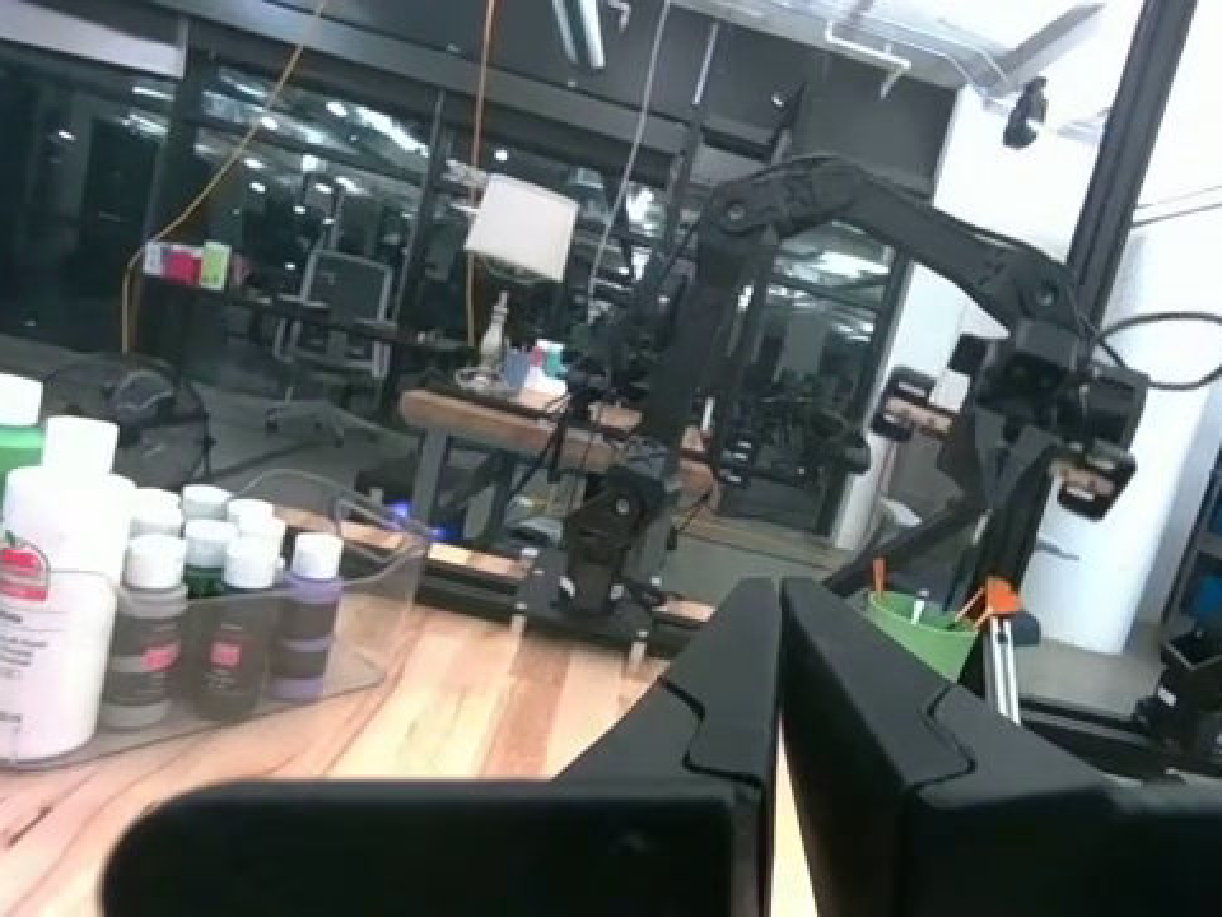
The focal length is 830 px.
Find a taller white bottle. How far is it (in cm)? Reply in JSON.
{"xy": [67, 500], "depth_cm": 37.2}
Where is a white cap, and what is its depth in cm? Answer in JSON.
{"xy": [6, 396], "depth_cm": 41.7}
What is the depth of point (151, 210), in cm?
376.9
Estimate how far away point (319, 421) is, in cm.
391.9
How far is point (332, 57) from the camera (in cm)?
375.2
